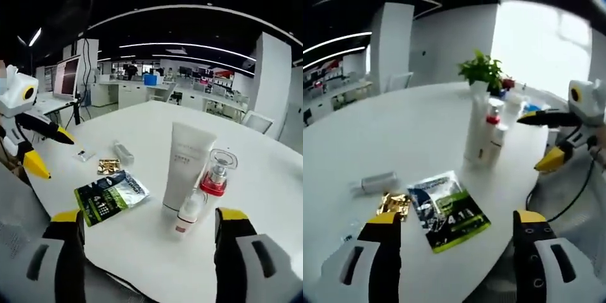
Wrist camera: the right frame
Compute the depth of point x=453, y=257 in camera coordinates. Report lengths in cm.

About 16.8 cm

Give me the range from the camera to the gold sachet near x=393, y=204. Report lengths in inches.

About 9.2 in

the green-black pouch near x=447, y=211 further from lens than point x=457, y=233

Yes

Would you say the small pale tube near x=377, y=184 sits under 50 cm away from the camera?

Yes

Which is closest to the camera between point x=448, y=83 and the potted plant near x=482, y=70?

The potted plant near x=482, y=70

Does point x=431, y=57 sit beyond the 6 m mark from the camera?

No

